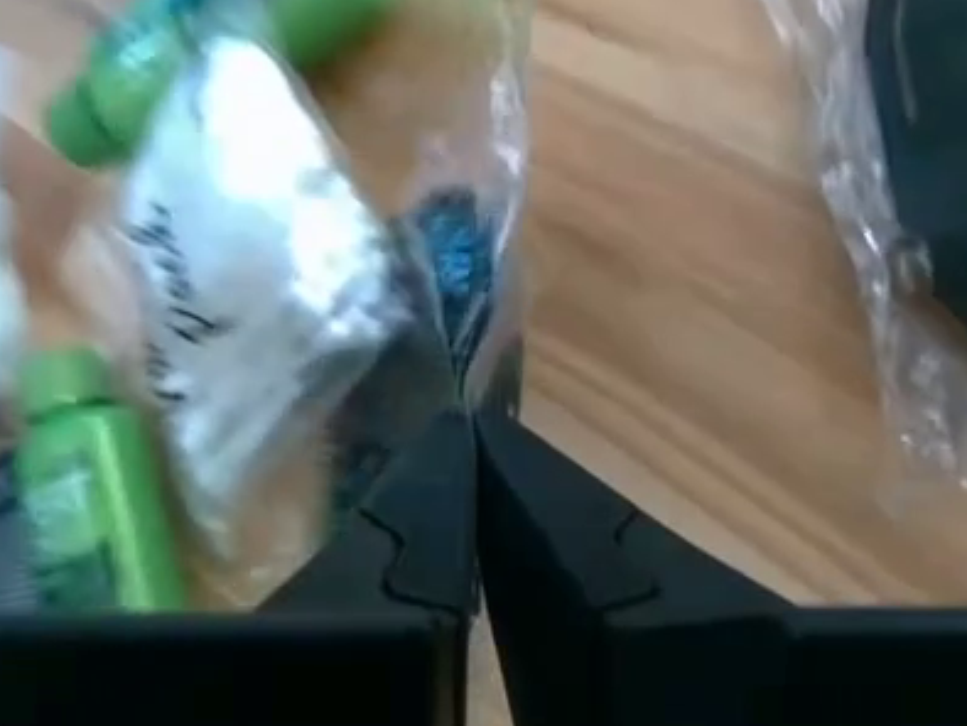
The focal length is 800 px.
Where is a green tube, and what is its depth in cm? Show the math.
Position in the image: (104, 548)
Endpoints: (19, 499), (159, 471)
Apparent span = √((159 - 19)² + (499 - 471)²) = 143 px
Real span ≈ 3.5 cm
Depth = focal length × real span / apparent span = 800 × 3.5 / 143 = 19.6 cm
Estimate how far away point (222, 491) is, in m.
0.19
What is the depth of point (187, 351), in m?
0.18
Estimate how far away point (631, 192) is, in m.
0.15
